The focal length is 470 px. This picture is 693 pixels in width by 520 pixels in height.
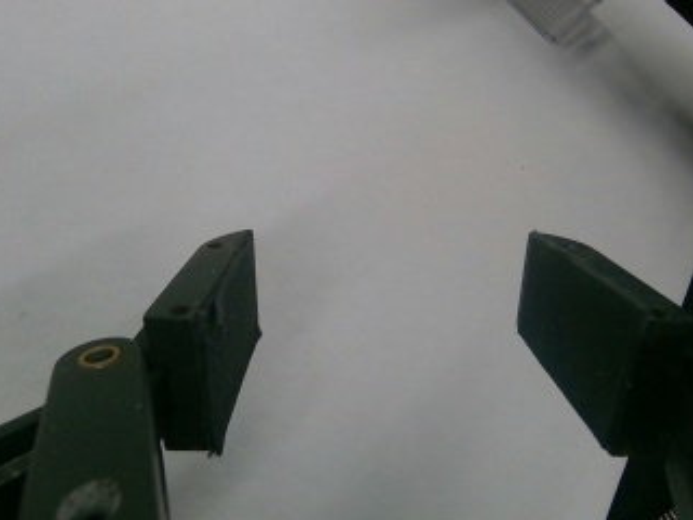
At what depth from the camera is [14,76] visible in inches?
6.27

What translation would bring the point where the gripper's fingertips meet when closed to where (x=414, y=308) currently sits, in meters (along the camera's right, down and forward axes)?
(0.018, 0.017, 0.074)

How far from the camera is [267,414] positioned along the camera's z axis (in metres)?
0.146

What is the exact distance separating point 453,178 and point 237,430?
151 mm

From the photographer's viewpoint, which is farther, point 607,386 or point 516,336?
point 516,336

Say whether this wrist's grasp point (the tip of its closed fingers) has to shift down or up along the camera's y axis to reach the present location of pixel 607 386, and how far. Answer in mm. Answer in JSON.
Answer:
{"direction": "down", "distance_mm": 19}

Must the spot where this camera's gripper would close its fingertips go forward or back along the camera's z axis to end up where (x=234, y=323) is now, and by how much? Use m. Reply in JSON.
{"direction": "back", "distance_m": 0.026}

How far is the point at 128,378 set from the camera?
6.2 cm

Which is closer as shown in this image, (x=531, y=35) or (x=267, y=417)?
(x=267, y=417)

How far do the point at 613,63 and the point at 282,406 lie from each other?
360 mm

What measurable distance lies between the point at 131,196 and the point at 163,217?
1.3 centimetres

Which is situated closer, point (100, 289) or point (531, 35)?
point (100, 289)

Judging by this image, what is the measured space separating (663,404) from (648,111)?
347 millimetres

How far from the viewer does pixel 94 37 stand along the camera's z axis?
179 mm

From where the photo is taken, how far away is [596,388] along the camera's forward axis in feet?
0.262

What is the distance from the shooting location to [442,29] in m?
0.280

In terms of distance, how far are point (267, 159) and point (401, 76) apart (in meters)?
0.100

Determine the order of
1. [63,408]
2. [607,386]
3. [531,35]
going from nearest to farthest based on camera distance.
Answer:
[63,408] → [607,386] → [531,35]

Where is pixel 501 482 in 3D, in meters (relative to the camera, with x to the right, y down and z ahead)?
(0.055, 0.080, 0.168)

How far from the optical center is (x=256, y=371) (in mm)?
150

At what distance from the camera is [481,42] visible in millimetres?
293

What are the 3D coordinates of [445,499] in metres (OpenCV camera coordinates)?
(0.033, 0.080, 0.157)

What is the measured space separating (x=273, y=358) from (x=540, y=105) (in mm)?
233

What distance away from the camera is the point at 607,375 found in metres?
0.077

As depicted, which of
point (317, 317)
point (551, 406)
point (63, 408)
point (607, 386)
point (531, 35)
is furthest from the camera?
point (531, 35)

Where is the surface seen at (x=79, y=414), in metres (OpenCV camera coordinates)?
(-0.032, 0.018, 0.055)

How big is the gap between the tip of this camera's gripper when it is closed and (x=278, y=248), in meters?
0.070
